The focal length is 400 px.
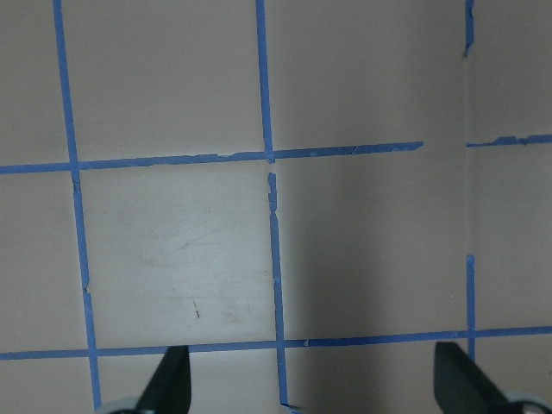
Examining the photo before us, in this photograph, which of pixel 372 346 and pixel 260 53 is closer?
pixel 260 53

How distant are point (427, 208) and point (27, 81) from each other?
0.511 meters

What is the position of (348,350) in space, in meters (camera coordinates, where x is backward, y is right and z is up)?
(-0.510, 0.090, -0.181)

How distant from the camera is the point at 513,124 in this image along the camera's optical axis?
0.481 metres

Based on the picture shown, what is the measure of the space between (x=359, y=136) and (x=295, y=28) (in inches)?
5.84

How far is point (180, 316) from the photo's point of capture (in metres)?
0.508

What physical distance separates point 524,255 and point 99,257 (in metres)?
0.530

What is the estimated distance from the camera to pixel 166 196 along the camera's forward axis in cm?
49.4

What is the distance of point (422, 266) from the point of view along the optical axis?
0.499 metres

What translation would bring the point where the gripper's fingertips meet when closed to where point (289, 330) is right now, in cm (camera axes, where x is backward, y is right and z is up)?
(-34.8, 0.2, -9.8)

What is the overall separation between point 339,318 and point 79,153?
0.381m

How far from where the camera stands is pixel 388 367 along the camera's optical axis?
0.511 meters

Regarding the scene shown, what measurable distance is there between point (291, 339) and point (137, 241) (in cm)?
23.0

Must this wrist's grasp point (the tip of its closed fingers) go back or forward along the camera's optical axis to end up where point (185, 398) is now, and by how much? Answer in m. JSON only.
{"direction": "back", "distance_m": 0.021}

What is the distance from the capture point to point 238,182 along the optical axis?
0.491 meters

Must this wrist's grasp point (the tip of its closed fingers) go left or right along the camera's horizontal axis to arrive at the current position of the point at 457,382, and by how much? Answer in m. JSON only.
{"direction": "right", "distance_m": 0.044}

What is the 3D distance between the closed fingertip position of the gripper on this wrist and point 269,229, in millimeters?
338

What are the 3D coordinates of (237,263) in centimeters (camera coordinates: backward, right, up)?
(-50.1, -5.1, -6.9)

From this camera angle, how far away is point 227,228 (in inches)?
19.56

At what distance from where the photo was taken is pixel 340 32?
0.473 m

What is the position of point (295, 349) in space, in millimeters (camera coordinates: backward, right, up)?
(-510, 22, -180)

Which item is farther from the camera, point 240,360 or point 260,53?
point 240,360

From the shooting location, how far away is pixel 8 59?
0.480 m

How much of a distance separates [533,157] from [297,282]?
325 millimetres
